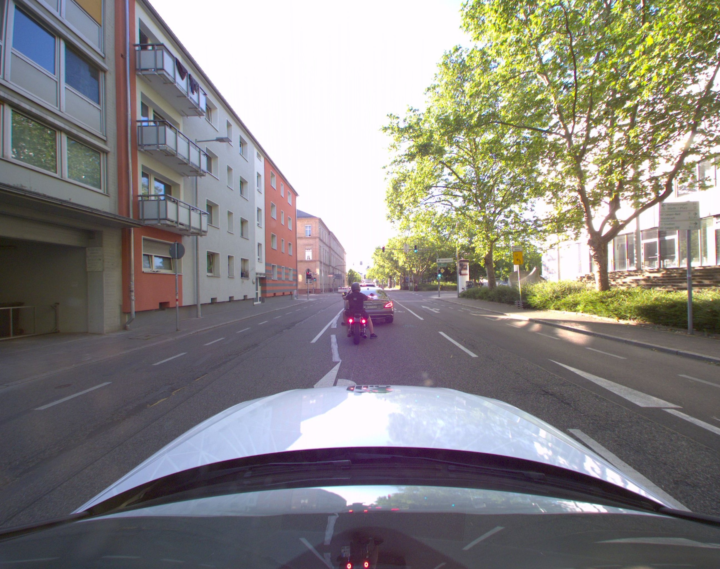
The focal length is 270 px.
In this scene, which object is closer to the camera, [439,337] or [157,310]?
[439,337]

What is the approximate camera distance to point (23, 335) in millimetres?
8659

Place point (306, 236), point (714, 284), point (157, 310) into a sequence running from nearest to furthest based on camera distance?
point (157, 310) < point (714, 284) < point (306, 236)

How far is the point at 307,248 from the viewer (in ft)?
160

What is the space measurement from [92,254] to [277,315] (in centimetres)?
776

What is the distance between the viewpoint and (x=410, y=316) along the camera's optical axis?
12.7 metres

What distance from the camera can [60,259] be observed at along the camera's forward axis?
29.8 feet

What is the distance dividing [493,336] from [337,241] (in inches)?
2678

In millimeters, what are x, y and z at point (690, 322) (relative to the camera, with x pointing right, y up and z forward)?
(8989, -1089, 7428)

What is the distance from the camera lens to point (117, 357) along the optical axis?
6.53m

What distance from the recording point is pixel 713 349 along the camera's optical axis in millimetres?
5792

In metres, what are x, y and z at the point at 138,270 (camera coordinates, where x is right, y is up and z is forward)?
(-8.39, 0.47, 9.98)

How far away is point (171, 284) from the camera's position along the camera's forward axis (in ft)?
38.1

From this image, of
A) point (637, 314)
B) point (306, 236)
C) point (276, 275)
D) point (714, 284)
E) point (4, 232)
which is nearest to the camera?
point (4, 232)

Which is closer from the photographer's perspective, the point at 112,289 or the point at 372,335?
the point at 372,335

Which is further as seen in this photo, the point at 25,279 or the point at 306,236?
the point at 306,236

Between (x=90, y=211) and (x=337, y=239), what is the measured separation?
64.4 metres

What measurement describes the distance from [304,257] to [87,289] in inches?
1573

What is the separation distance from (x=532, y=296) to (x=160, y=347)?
16010mm

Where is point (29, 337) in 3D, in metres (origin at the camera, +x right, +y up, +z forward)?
(-10.40, -1.67, 8.35)

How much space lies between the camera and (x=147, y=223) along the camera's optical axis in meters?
9.99

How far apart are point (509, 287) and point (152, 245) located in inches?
739

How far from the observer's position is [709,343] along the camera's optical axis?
20.4 feet
